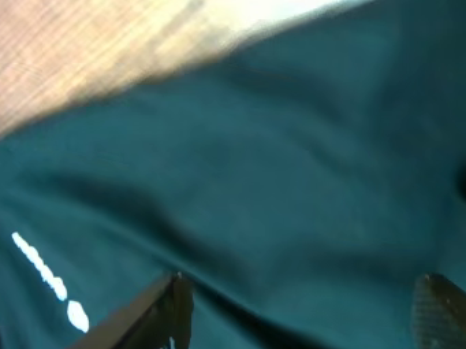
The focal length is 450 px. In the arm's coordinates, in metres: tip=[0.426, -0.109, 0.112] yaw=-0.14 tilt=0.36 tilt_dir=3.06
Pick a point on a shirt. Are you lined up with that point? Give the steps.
Shirt: at (346, 134)
Where the gripper would land: (395, 104)
Gap right in the picture: about -0.022 m
Gap up in the picture: about -0.018 m
Picture right, in the arm's axes = (cos(yaw), sin(yaw)) = (cos(-0.14), sin(-0.14)) = (0.990, -0.140)
Picture up, in the arm's axes = (-sin(yaw), cos(yaw)) = (0.140, 0.990)
Move = gap right * picture right + gap up * picture up = -0.022 * (0.990, -0.140) + (-0.018) * (0.140, 0.990) = (-0.024, -0.015) m
Target = tip + move = (0.426, -0.109) + (-0.024, -0.015) = (0.402, -0.124) m
Distance to move = sqrt((-0.024)^2 + (-0.015)^2) = 0.028 m
Lined up (within 0.02 m)? 0.028 >= 0.02, so no
